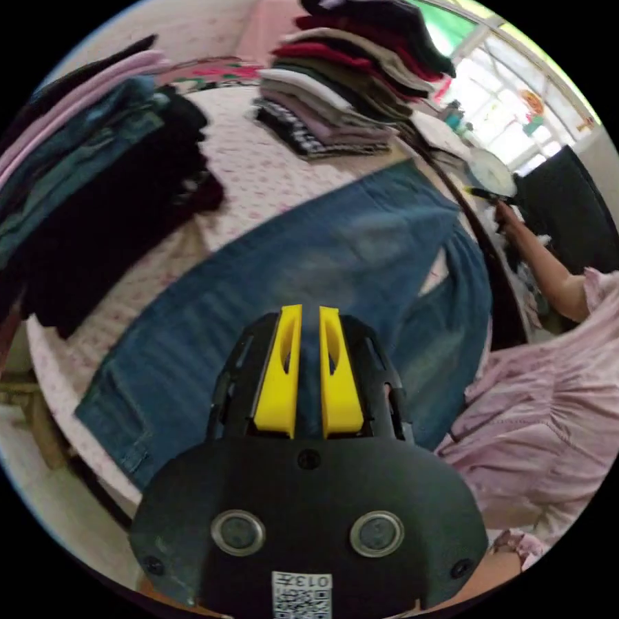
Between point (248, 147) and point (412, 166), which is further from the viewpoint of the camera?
point (412, 166)

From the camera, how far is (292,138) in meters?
0.34

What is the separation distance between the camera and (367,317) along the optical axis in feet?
1.01

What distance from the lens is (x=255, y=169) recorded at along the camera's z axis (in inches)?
12.71

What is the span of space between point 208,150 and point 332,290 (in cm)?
40.8

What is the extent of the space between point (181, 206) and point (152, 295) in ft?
0.45

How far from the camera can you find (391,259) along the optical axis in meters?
0.36

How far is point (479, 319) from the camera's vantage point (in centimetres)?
39.6

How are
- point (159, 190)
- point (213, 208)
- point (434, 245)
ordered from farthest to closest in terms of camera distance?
point (434, 245), point (213, 208), point (159, 190)

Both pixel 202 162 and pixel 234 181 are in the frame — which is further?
pixel 234 181

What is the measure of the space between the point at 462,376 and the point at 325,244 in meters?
0.41

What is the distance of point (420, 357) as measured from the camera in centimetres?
31.5

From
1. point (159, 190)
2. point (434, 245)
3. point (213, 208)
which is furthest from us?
point (434, 245)

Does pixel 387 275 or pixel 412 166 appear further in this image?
pixel 412 166

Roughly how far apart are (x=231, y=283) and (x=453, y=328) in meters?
0.45

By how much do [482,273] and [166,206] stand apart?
0.80m

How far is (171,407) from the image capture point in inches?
7.47

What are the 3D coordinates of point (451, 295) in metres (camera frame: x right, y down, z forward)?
(0.336, -0.034, 0.386)

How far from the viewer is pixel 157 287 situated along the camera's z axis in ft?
0.75

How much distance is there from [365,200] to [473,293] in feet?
1.24

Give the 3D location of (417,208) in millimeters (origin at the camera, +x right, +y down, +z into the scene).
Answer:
(294, -274, 438)

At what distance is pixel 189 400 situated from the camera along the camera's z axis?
20.1 cm

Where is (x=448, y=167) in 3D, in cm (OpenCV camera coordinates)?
(61.4, -62.7, 58.0)
